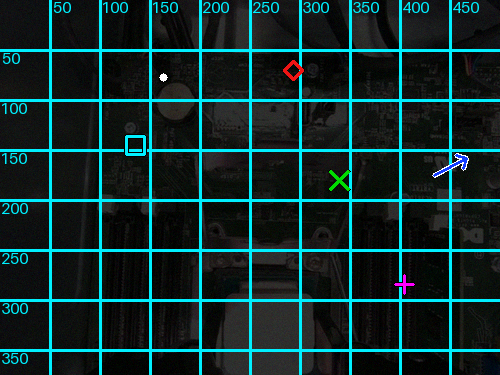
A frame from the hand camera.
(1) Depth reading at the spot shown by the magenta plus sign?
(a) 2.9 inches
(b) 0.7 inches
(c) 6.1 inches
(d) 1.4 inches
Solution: (c)
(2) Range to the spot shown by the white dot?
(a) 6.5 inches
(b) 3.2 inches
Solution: (a)
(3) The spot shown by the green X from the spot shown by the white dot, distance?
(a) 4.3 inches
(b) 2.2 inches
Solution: (a)
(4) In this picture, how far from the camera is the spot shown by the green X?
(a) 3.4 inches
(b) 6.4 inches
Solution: (b)
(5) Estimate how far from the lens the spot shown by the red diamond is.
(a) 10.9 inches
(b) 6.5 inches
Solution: (b)
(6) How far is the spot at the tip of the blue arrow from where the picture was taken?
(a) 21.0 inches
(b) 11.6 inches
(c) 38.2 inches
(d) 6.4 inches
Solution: (d)
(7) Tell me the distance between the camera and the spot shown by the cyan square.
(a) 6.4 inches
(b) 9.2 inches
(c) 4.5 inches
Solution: (a)
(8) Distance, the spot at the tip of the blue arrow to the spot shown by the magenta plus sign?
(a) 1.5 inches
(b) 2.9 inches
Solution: (b)
